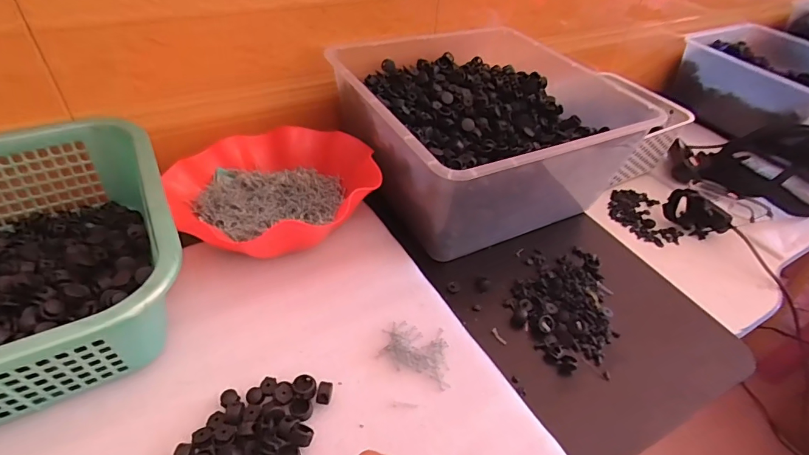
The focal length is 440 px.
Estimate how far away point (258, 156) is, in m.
0.461
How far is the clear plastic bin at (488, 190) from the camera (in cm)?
55.2
